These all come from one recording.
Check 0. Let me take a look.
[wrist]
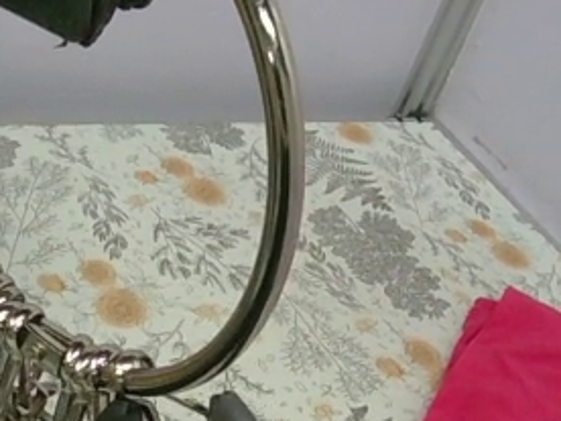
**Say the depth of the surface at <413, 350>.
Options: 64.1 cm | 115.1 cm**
64.1 cm

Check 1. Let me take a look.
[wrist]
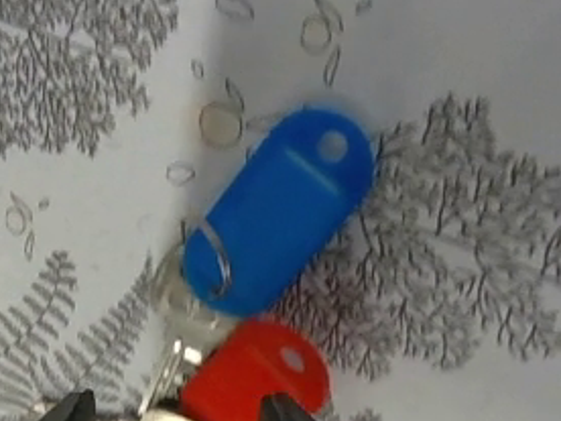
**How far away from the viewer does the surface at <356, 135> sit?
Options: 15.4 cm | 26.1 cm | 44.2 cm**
15.4 cm

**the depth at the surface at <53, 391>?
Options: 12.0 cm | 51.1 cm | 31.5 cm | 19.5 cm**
19.5 cm

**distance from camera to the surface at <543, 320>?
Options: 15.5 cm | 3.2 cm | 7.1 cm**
15.5 cm

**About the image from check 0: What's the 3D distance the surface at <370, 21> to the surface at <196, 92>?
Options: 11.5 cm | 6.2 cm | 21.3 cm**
21.3 cm

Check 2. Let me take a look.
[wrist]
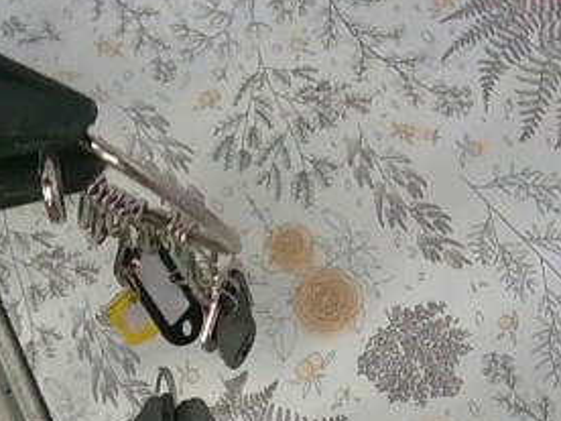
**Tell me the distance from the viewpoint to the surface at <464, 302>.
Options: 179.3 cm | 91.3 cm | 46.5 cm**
46.5 cm

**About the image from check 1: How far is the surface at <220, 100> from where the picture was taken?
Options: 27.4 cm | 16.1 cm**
16.1 cm

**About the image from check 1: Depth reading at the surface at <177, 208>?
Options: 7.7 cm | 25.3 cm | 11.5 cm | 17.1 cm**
17.1 cm

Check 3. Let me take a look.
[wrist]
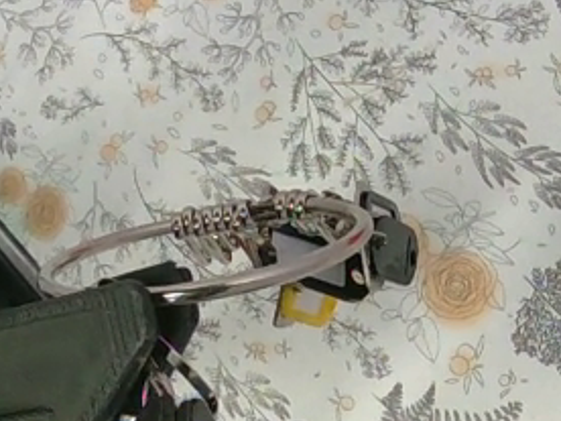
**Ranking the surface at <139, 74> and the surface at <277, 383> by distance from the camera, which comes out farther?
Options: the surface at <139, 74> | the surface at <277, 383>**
the surface at <139, 74>

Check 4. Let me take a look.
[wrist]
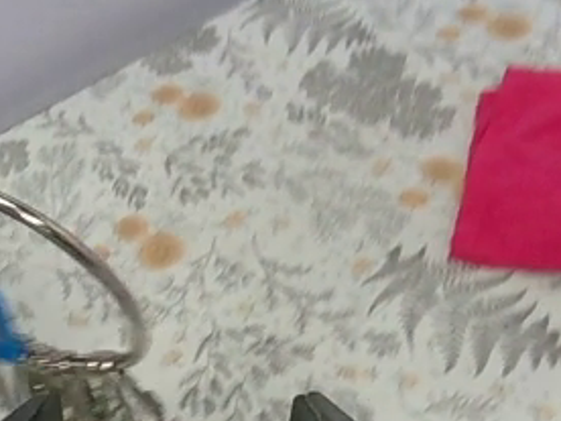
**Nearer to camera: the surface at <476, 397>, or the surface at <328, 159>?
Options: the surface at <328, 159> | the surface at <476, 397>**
the surface at <476, 397>

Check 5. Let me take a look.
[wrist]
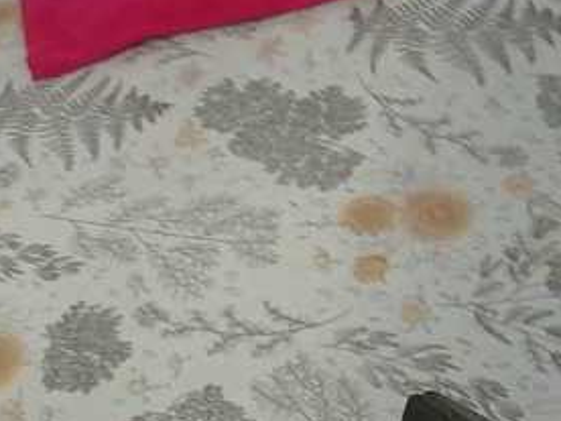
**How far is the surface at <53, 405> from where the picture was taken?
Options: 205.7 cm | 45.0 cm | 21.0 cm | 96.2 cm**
45.0 cm

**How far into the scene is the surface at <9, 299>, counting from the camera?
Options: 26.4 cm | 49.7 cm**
49.7 cm

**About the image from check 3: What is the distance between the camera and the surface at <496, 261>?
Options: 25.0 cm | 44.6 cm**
44.6 cm

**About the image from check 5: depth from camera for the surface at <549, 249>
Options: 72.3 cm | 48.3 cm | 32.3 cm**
48.3 cm

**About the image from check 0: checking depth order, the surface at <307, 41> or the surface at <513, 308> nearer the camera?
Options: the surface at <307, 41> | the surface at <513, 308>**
the surface at <513, 308>

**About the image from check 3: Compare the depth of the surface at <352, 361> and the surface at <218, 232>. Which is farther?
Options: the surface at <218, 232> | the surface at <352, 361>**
the surface at <352, 361>

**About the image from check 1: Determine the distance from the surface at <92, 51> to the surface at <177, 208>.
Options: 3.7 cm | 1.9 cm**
3.7 cm

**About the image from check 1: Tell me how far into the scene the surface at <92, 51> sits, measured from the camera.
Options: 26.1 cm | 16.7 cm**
16.7 cm

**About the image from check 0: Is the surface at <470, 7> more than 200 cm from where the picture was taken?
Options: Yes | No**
No

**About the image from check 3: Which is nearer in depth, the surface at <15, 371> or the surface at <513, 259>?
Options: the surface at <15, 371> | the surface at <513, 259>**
the surface at <15, 371>

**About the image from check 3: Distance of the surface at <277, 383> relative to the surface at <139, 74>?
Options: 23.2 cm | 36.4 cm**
23.2 cm

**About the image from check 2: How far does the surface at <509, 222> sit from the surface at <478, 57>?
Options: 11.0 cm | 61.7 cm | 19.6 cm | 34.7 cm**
11.0 cm

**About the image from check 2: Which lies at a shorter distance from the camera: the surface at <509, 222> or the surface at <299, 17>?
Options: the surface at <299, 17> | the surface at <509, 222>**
the surface at <509, 222>

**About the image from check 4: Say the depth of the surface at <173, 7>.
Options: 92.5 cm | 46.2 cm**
92.5 cm

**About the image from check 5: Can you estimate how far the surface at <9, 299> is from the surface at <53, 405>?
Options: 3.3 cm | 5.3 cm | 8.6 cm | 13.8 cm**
8.6 cm

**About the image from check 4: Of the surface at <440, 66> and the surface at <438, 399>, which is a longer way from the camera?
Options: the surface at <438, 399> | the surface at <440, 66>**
the surface at <440, 66>

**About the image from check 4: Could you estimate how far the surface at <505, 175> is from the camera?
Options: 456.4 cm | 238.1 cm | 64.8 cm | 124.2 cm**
64.8 cm

